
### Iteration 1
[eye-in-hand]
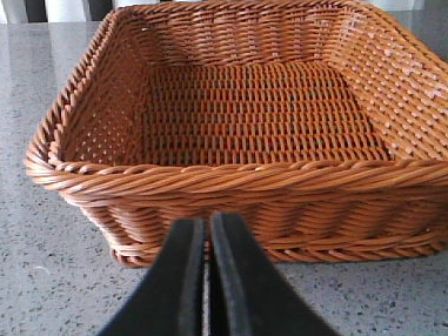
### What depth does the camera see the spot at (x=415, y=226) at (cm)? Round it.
29 cm


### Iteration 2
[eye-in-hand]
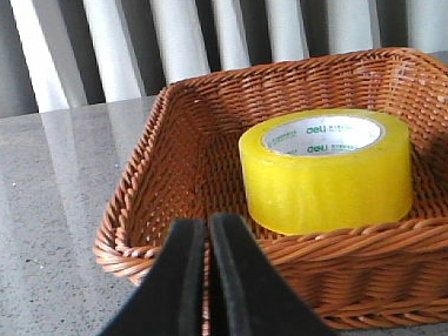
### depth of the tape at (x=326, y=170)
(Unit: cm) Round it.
34 cm

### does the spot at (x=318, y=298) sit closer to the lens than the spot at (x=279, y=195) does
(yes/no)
yes

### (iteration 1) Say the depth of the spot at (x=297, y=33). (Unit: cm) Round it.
53 cm

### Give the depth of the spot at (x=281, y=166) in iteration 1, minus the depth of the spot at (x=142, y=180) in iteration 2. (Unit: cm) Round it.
-11 cm

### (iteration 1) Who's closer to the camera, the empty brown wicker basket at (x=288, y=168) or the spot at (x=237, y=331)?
the spot at (x=237, y=331)

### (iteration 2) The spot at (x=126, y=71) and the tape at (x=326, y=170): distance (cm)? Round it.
48 cm

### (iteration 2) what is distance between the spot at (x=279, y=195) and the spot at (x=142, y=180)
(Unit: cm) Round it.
8 cm

